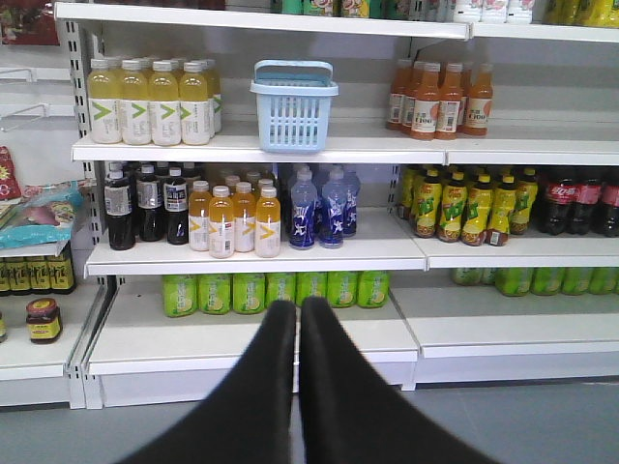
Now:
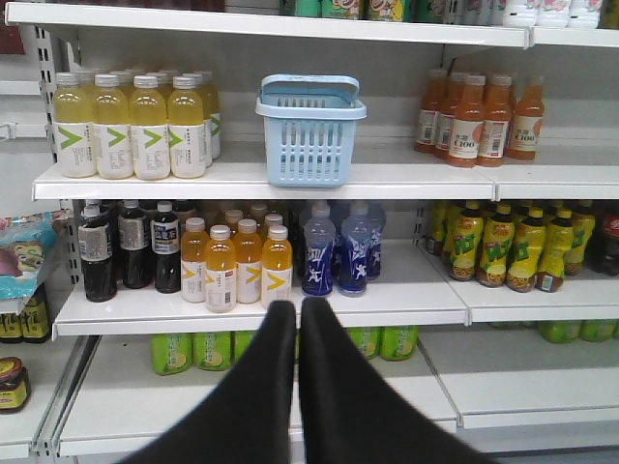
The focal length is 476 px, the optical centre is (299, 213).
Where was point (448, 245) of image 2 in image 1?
[414, 208]
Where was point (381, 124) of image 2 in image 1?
[359, 106]
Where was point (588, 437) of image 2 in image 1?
[532, 370]
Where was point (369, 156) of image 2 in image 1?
[347, 131]
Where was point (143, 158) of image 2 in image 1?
[160, 127]
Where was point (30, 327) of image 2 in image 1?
[58, 279]
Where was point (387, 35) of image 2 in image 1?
[354, 29]
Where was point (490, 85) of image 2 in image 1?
[445, 71]
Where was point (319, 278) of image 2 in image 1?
[303, 232]
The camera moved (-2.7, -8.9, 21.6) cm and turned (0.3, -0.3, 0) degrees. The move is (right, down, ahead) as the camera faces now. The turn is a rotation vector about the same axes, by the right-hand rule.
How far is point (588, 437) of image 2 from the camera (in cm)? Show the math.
Same point in image 1: (532, 370)
Lens distortion: small
Corrected for the turn = (532, 370) rotated by (-0.3, 0.3, 0) degrees = (536, 373)
Shift in y = 373 - 437 = -64 px
Pixels from centre = 373 - 213 = 160 px
Depth = (focal length · move down - pixels from centre · move ahead) / shift = (476 · (-8.9) - 160 · 21.6) / (-64) = (-4236.4 - 3456) / (-64) = -7692.4 / (-64) = 120.2 cm
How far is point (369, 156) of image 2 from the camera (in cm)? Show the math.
Same point in image 1: (347, 131)
Lens distortion: small
Corrected for the turn = (347, 131) rotated by (-0.3, 0.3, 0) degrees = (349, 134)
Shift in y = 134 - 156 = -22 px
Pixels from centre = 134 - 213 = -79 px
Depth = (focal length · move down - pixels from centre · move ahead) / shift = (476 · (-8.9) - (-79) · 21.6) / (-22) = (-4236.4 - (-1706.4)) / (-22) = -2530 / (-22) = 115.0 cm
